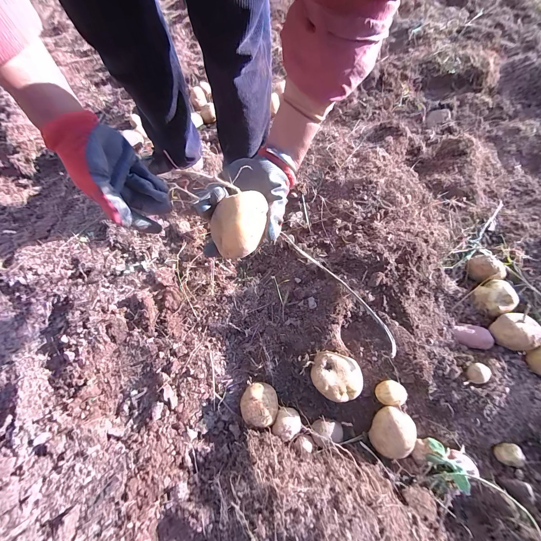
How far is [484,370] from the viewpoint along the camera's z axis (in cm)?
40.3

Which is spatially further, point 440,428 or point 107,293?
point 107,293

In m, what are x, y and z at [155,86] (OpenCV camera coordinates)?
(-0.222, -0.355, 0.512)

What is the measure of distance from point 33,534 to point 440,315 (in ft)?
2.243

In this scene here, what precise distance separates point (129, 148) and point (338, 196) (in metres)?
0.415

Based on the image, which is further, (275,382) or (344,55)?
(275,382)

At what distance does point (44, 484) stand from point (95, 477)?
0.072 meters

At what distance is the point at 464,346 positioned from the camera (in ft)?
1.455

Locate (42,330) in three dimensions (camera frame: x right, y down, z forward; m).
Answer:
(-0.455, 0.119, 0.528)

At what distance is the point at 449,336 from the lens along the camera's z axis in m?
0.453

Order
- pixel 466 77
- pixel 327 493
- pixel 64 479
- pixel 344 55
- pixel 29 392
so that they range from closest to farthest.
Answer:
pixel 344 55 → pixel 327 493 → pixel 64 479 → pixel 29 392 → pixel 466 77

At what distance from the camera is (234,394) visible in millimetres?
475

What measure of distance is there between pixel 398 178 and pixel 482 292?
30.4 cm

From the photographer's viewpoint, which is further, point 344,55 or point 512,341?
point 512,341

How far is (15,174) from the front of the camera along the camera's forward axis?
881 millimetres

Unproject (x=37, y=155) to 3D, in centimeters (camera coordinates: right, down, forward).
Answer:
(-77.8, -38.5, 88.5)

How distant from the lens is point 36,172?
2.861ft

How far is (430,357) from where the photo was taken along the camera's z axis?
42.3 cm

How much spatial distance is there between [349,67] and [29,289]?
27.16 inches

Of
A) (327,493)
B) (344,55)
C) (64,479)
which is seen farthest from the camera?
(64,479)

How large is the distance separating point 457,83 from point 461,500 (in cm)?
117.3

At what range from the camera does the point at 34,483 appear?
39.5 centimetres

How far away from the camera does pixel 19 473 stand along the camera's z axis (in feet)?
1.321
